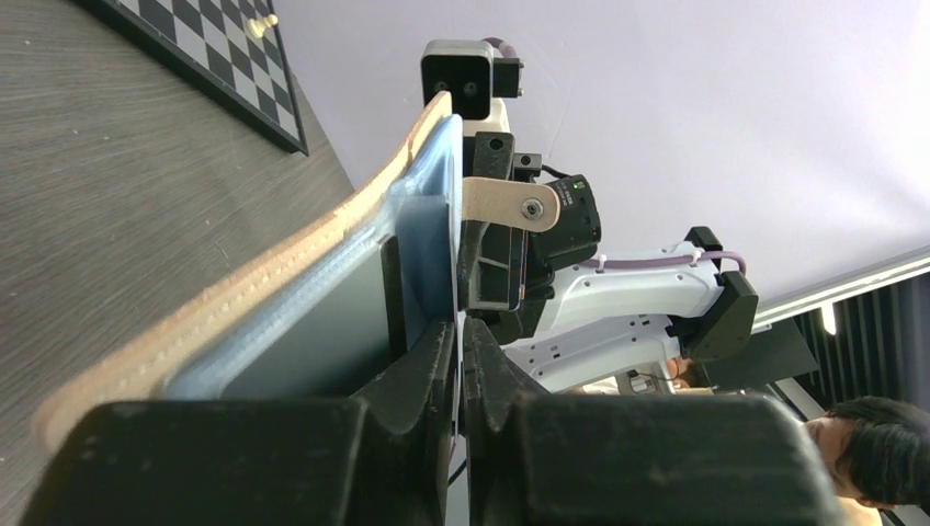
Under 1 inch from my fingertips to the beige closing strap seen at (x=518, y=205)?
nope
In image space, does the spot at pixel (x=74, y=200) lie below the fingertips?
nope
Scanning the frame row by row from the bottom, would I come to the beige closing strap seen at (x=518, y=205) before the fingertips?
nope
